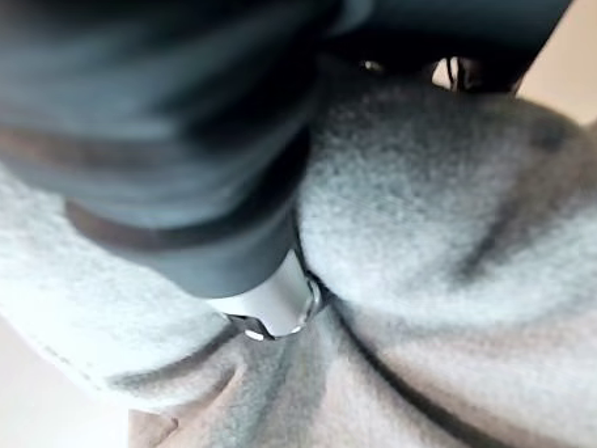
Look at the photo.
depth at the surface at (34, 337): 0.113 meters
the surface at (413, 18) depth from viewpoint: 0.068 meters
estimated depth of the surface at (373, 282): 0.098 meters
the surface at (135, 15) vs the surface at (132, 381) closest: The surface at (135, 15)
